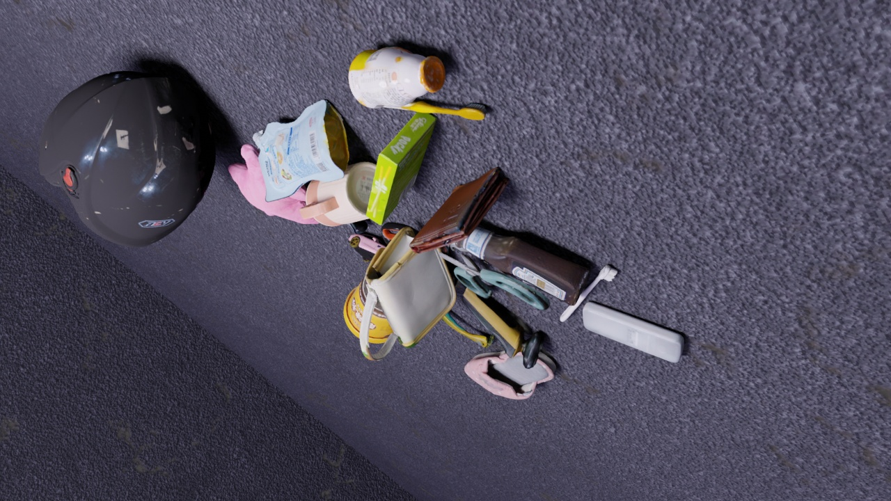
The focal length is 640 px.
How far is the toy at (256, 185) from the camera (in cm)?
106.8
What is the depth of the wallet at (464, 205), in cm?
78.3
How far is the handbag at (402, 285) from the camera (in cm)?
94.4
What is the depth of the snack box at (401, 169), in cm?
79.2
